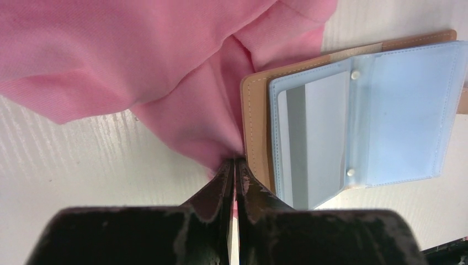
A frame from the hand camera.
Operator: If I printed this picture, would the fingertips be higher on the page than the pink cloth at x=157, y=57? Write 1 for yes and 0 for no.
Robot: 0
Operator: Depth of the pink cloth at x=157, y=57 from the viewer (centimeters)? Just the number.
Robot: 10.3
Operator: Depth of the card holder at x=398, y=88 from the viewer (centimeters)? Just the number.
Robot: 14.6
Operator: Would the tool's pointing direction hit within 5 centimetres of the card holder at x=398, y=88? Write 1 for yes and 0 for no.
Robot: 0
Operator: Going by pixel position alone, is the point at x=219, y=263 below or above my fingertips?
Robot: below
